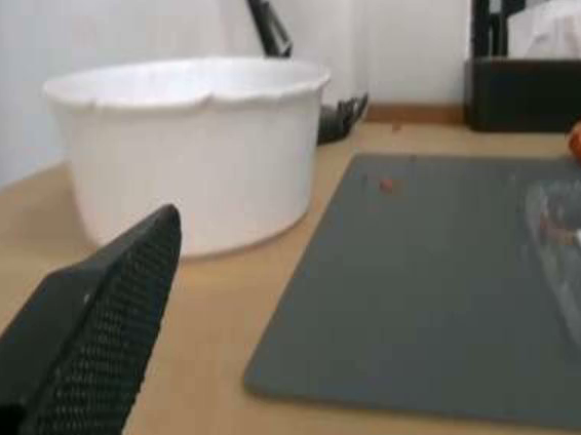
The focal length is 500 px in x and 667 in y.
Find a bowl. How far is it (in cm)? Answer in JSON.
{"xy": [207, 135], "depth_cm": 33.7}
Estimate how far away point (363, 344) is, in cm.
27.2
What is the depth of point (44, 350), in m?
0.073
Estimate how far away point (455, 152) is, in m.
0.629
